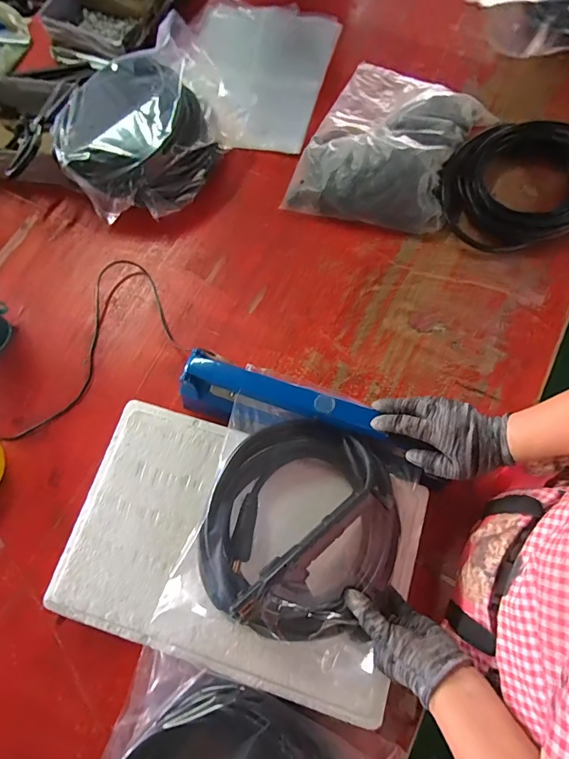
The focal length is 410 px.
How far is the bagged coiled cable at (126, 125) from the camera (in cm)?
72.1
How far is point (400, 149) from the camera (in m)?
0.69
